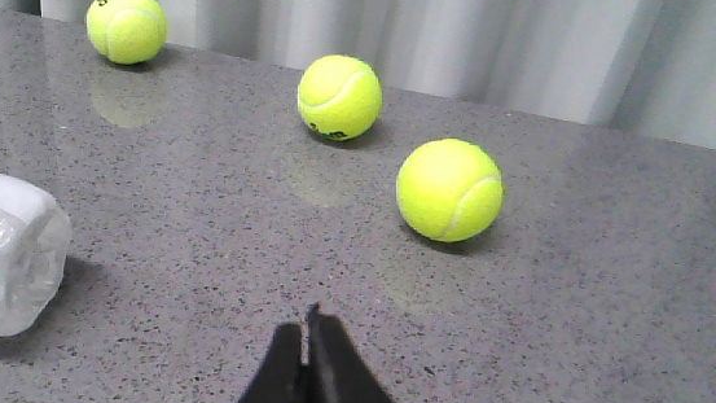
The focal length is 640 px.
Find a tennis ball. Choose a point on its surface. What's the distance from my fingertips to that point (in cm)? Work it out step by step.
Where the fingertips would meet: at (313, 367), depth ≈ 11.7 cm
Tennis ball: at (449, 187), depth ≈ 39.0 cm
Ahead = object depth - fingertip depth = 39.0 - 11.7 = 27.3 cm
Right of the fingertips ≈ 9.0 cm
Down from the fingertips ≈ -3.5 cm
Straight-line distance = √(ahead² + right² + down²) = √(27.3² + 9.0² + (-3.5)²) = 29.0 cm
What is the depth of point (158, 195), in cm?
42.3
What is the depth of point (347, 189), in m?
0.461
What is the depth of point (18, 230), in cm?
28.0
